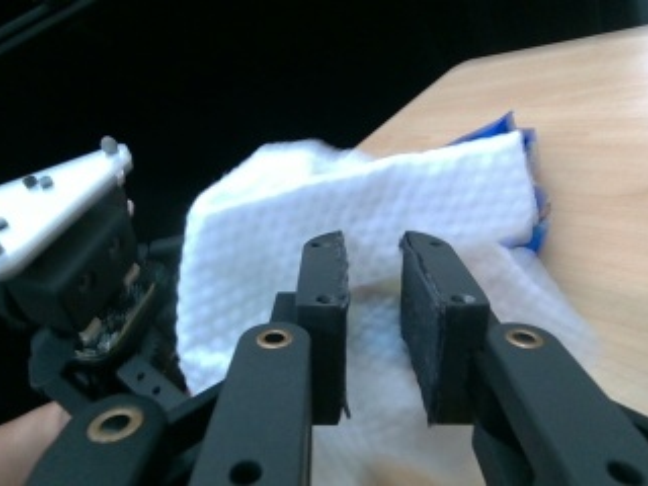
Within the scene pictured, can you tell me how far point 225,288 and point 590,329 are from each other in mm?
187

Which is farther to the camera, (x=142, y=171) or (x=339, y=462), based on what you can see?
(x=142, y=171)

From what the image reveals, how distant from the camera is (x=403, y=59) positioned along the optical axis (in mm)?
1363

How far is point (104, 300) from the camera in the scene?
16.4 centimetres

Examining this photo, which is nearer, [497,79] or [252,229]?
[252,229]

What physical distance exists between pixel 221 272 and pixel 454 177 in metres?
0.069

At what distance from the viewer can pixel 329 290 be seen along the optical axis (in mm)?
79

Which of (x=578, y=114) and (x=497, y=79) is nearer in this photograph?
(x=578, y=114)

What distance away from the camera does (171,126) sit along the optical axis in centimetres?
105.0

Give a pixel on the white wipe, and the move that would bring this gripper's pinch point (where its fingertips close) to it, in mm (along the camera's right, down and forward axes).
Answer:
(365, 201), offset (-1, -18, 5)

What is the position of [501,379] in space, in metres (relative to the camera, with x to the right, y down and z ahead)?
(0.026, 0.020, 0.064)

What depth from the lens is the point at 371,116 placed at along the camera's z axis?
1.328 metres

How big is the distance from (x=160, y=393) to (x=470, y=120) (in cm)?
42.2

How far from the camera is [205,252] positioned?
0.368 feet

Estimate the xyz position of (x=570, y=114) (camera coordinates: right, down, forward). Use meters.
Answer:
(0.212, -0.111, 0.371)

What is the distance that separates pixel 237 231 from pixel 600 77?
16.50 inches

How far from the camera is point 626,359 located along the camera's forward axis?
191mm

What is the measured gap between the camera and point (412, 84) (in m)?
1.394
